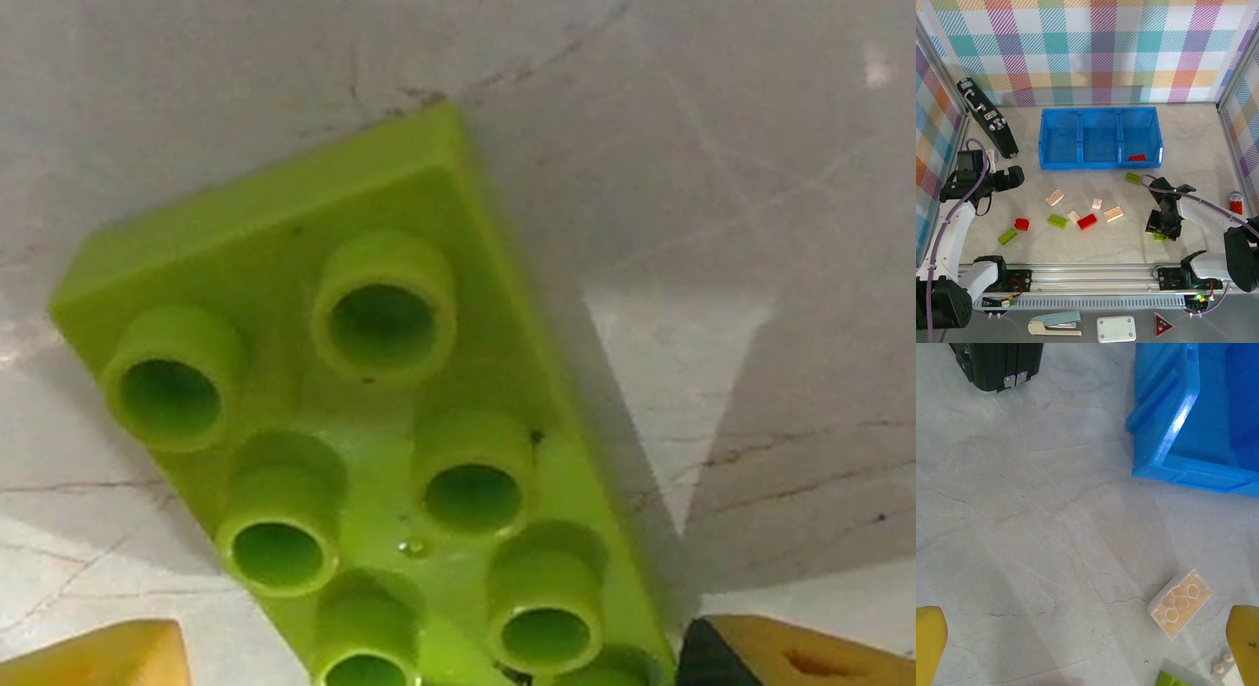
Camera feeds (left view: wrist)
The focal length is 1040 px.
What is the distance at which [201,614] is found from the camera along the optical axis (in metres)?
0.106

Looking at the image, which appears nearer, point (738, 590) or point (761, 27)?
point (761, 27)

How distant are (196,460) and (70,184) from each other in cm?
2.3

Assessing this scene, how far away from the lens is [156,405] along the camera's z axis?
0.075 m

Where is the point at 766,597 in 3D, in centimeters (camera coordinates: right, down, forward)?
(3.0, 2.5, 10.4)

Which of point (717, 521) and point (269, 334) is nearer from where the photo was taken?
point (269, 334)

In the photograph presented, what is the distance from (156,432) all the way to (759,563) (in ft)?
0.194

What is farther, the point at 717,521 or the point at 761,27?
the point at 717,521

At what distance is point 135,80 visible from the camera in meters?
0.072

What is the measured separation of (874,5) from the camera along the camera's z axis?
2.73 inches

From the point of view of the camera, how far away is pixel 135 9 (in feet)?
0.228

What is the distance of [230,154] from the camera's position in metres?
0.076

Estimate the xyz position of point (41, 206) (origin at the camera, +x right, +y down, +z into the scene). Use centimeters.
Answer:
(-3.2, -1.1, 7.9)

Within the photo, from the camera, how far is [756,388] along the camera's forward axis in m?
0.089

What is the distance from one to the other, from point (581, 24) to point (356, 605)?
5.2 centimetres

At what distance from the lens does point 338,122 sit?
74 millimetres

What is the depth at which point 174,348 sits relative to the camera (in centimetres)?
7.0

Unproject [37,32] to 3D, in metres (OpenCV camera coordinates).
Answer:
(-0.030, -0.022, 0.070)

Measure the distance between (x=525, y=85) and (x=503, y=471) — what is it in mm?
28
